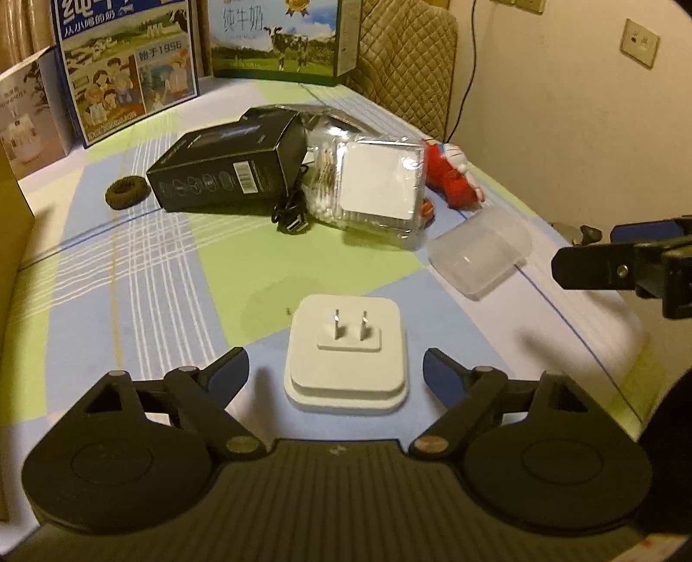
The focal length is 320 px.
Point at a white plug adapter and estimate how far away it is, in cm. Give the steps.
Position in the image: (347, 354)
Opposite edges: (287, 350), (407, 356)
Span in the image = sqrt((407 - 287)^2 + (356 - 350)^2) = 120 px
Actual span ≈ 6.0 cm
Depth = focal length * actual span / span in the image = 320 * 6.0 / 120 = 16.0 cm
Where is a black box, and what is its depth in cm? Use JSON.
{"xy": [229, 170], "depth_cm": 23.0}
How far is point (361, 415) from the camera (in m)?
0.159
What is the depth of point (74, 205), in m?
0.272
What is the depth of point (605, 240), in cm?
58.7
